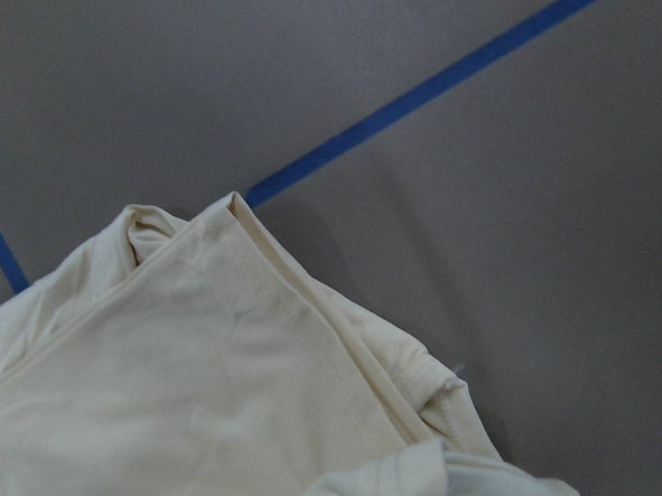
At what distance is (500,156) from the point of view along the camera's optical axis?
0.849 ft

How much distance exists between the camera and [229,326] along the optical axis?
26.7 centimetres

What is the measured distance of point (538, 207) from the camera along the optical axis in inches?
10.10

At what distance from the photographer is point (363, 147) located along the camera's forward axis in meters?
0.266

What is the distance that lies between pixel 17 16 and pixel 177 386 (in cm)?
22.3

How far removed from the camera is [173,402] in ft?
0.889

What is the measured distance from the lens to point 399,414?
260 millimetres

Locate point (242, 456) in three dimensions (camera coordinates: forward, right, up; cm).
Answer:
(26.4, -4.5, -10.7)

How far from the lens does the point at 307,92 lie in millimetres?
269

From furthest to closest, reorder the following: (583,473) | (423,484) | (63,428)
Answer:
(63,428), (583,473), (423,484)

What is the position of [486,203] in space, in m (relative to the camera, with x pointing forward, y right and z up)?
(0.259, 0.078, 0.022)

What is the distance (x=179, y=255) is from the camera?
264 mm

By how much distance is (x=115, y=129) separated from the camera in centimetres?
28.1

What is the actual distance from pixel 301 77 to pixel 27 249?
17.9cm

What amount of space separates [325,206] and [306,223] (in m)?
0.013

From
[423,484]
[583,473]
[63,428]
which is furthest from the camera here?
[63,428]

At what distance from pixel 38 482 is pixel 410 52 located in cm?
30.1

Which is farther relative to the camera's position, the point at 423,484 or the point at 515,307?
the point at 515,307

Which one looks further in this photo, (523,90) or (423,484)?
(523,90)

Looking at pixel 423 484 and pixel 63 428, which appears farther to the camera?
pixel 63 428

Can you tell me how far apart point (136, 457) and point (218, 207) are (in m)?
0.139

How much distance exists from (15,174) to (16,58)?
64 mm

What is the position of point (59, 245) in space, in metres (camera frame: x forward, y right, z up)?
(0.287, -0.150, 0.001)
